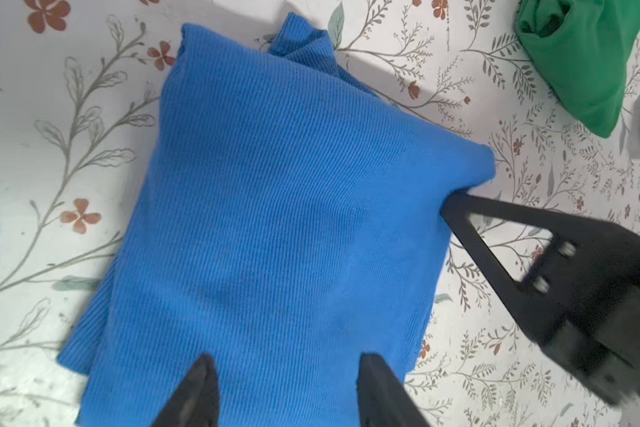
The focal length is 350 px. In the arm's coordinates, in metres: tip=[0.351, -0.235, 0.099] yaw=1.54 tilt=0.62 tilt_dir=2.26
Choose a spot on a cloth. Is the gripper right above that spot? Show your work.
Cloth: at (277, 265)
Going straight down, the gripper lands at: (216, 288)
Offset right in the image ~ 0.028 m
Offset up in the image ~ 0.007 m
Image right, in the arm's axes = (cos(yaw), sin(yaw)) = (cos(1.54), sin(1.54)) = (0.031, 1.000)
Image up, in the arm's axes = (-sin(yaw), cos(yaw)) = (-1.000, 0.031)
Move = offset right * image right + offset up * image up = 0.028 * (0.031, 1.000) + 0.007 * (-1.000, 0.031) = (-0.006, 0.028) m
Goal = tip + move = (0.351, -0.235) + (-0.006, 0.028) = (0.345, -0.207) m
Distance to move = sqrt((-0.006)**2 + 0.028**2) = 0.029 m
Lined up (within 0.02 m)? 0.029 >= 0.02, so no
